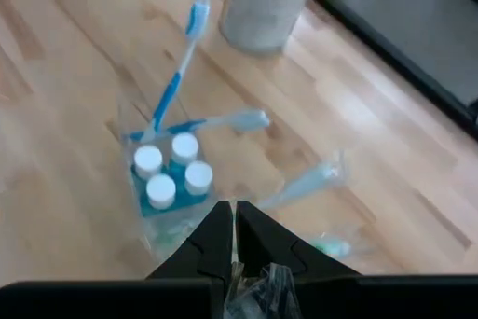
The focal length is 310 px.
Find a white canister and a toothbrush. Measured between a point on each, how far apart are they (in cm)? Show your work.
White canister: at (258, 21), depth ≈ 38.9 cm
Toothbrush: at (194, 24), depth ≈ 25.9 cm
Offset across the image ≈ 9.9 cm
Depth offset = 38.9 - 25.9 = 13.0 cm
Straight-line distance = √(offset across the image² + depth offset²) = √(9.9² + 13.0²) = 16.3 cm
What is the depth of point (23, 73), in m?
0.375
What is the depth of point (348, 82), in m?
0.445
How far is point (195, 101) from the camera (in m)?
0.393
